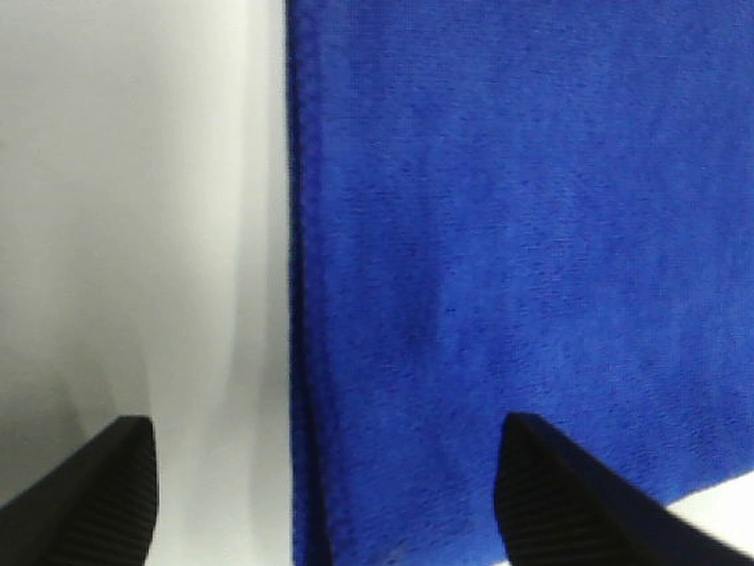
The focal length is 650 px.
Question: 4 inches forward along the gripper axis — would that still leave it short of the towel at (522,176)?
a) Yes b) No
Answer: b) No

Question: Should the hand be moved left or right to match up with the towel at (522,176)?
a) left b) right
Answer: b) right

